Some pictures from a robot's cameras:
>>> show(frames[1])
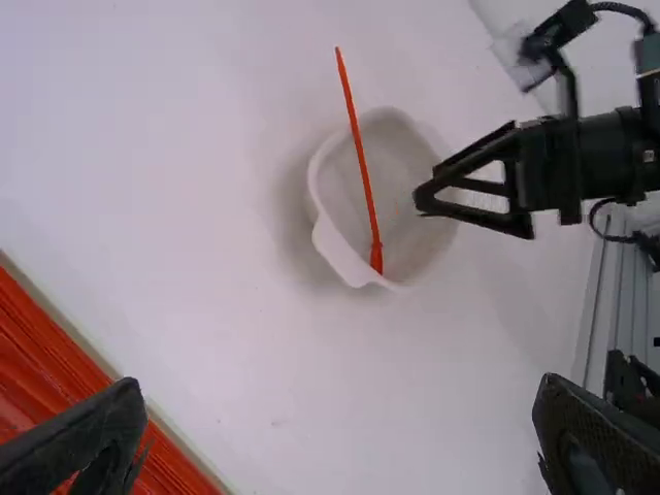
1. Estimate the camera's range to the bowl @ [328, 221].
~30.1 centimeters
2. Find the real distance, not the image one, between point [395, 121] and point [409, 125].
~1.7 centimeters
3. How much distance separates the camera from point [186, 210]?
~28.3 centimeters
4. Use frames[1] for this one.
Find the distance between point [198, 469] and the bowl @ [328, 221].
~17.9 centimeters
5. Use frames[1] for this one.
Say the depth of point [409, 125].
~41.9 centimeters
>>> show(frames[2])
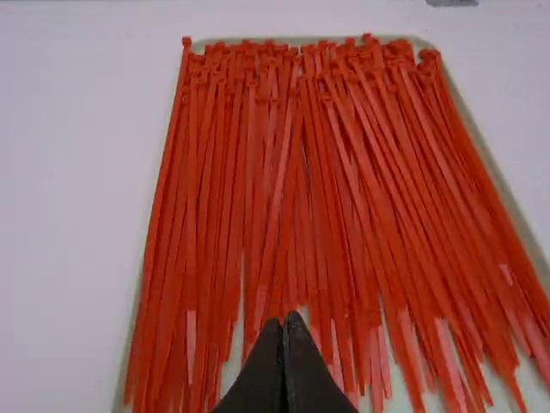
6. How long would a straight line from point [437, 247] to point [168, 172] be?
~20.1 centimeters
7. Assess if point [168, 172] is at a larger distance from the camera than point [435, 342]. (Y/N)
Y
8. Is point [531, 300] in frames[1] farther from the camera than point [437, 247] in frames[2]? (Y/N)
Y
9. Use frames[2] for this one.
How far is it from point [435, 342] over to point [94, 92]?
~35.1 centimeters
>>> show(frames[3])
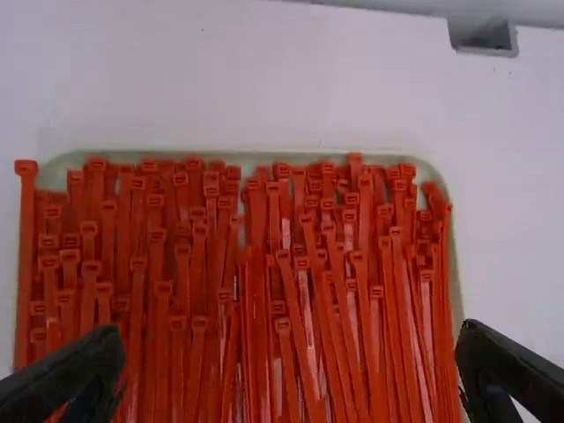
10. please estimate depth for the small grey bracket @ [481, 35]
~29.9 centimeters
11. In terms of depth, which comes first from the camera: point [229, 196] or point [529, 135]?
Point [229, 196]
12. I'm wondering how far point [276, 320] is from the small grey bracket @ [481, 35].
~29.8 centimeters
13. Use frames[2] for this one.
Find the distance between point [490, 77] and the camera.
~33.9 centimeters
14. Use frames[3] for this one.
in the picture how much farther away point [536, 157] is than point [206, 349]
~8.8 centimeters
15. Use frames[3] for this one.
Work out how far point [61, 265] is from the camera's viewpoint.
~18.1 centimeters
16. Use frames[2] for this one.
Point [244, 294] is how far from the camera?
~21.2 centimeters
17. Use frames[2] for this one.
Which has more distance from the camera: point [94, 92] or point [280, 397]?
Point [94, 92]
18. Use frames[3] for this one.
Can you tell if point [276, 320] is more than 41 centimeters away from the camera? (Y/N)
N
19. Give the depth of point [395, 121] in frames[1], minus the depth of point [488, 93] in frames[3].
13.3 centimeters
